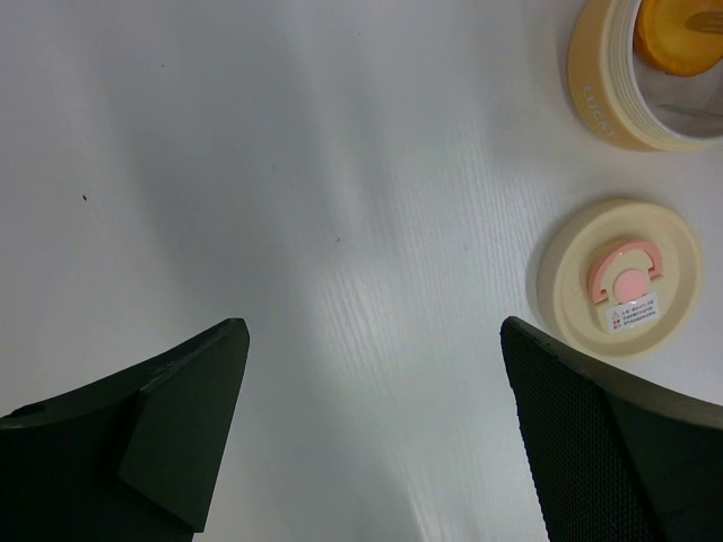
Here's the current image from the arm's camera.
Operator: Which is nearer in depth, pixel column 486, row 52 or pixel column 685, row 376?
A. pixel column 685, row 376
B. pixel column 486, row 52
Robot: B
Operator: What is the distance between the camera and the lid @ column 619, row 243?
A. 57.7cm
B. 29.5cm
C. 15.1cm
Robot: B
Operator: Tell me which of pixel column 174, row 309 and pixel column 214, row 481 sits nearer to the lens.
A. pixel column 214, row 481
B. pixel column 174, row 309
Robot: A
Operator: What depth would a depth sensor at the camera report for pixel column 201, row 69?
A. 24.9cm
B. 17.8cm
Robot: A
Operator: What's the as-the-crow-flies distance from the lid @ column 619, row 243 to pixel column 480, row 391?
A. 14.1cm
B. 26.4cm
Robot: A
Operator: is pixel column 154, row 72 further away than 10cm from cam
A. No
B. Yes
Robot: B
